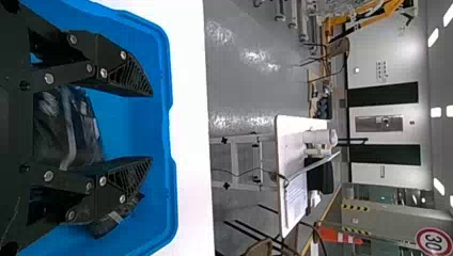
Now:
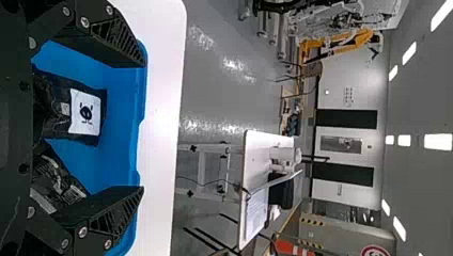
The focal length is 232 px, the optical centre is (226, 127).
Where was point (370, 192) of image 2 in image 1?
[418, 171]
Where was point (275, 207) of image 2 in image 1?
[314, 193]
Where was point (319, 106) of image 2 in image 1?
[350, 85]
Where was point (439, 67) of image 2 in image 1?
out of view
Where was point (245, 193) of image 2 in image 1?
[282, 180]
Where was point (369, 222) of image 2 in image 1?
[420, 204]
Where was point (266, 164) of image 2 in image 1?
[301, 150]
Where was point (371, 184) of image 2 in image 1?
[418, 162]
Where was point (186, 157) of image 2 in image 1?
[218, 150]
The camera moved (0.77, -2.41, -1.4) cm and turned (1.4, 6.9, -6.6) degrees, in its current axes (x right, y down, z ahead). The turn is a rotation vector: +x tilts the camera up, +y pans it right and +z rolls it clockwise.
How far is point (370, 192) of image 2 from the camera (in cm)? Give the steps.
Match in image 1: (418, 171)
Lens distortion: small
Without the rotation = (418, 171) rotated by (-1.4, -6.9, 6.6) degrees = (370, 192)
Shift in x = 370 - 370 = 0 px, too small to triangulate
Depth by eye ~ 798.1 cm
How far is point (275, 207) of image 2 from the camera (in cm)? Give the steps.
Match in image 1: (314, 193)
Lens distortion: small
Without the rotation = (314, 193) rotated by (-1.4, -6.9, 6.6) degrees = (276, 205)
Shift in y = 205 - 207 = -2 px, too small to triangulate
Depth by eye ~ 161.9 cm
